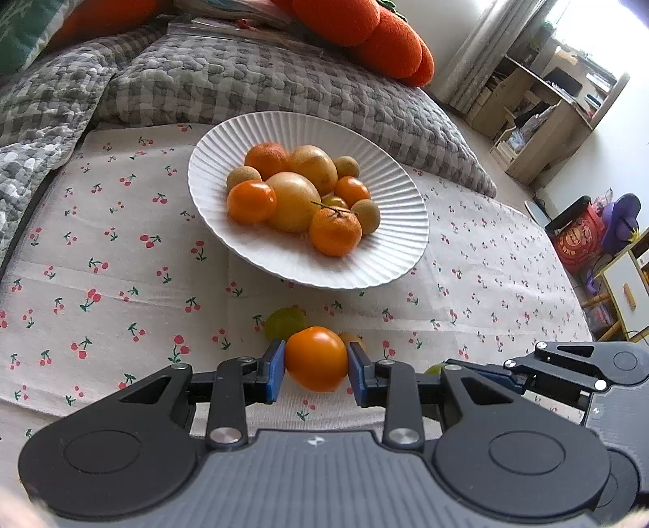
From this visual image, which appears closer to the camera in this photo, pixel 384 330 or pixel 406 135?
pixel 384 330

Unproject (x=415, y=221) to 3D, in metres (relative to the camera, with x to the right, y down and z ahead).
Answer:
(0.089, -0.050, 0.256)

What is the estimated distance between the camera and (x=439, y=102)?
6.185 ft

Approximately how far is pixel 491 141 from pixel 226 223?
97.83 inches

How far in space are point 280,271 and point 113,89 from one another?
0.29 meters

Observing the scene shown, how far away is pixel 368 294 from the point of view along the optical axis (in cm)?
24.6

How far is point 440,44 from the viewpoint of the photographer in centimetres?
158.9

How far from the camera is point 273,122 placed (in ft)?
0.90

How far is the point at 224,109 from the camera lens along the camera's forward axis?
0.940ft

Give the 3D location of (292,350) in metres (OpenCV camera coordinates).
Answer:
(-0.011, 0.034, 0.139)

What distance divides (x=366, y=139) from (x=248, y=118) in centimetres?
12.7

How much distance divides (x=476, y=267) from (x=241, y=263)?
270 millimetres

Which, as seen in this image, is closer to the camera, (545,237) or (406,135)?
(406,135)

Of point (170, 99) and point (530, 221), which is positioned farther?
point (530, 221)

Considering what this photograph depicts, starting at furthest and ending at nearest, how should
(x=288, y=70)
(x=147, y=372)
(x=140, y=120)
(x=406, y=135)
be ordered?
(x=406, y=135), (x=288, y=70), (x=140, y=120), (x=147, y=372)

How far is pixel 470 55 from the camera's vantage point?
1485 millimetres

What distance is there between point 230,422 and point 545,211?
2.17 m

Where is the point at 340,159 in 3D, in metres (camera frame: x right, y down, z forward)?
(0.023, -0.110, 0.267)

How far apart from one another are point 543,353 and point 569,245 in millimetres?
1617

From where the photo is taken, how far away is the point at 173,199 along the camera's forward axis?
233mm

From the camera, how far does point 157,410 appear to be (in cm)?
6.4

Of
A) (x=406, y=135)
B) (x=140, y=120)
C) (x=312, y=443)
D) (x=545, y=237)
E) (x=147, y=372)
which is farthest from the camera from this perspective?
(x=545, y=237)

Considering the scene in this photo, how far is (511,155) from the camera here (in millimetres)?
1559
